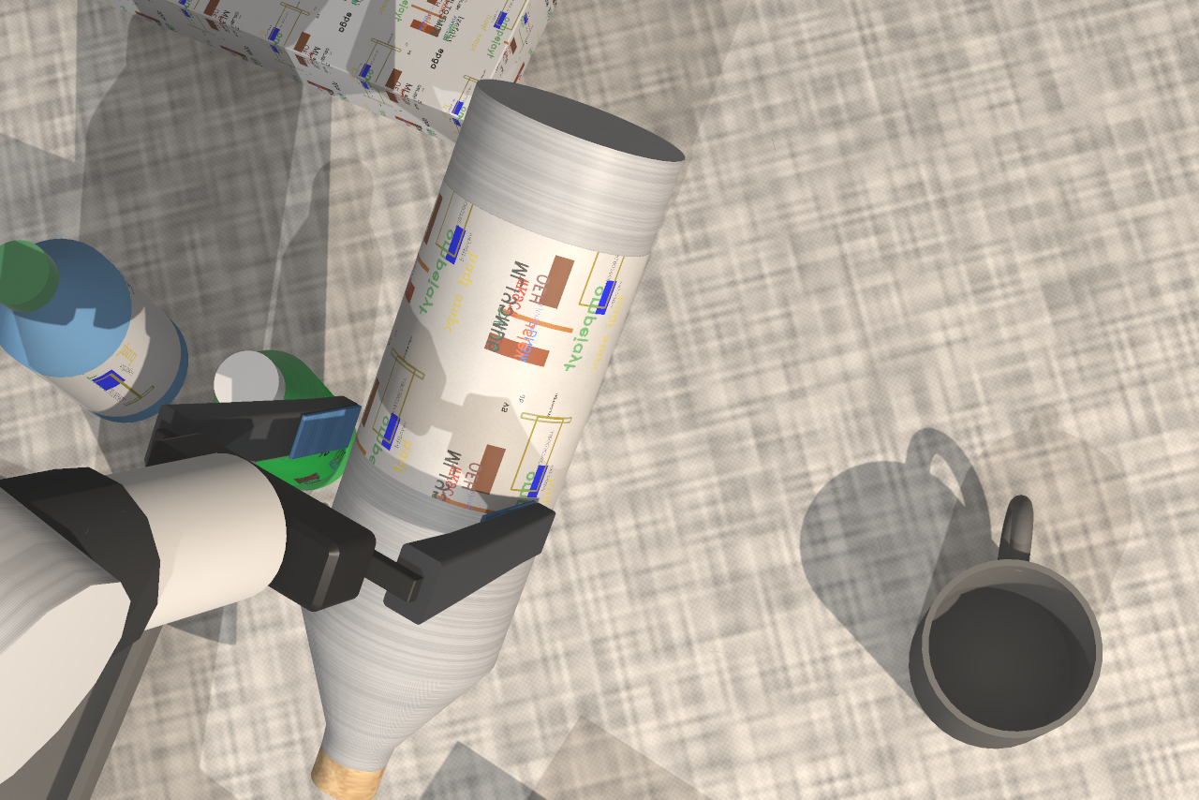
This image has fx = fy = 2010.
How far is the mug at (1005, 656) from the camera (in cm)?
98.4
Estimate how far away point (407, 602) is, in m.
0.71
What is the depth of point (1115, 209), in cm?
103.4
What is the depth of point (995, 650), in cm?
98.3
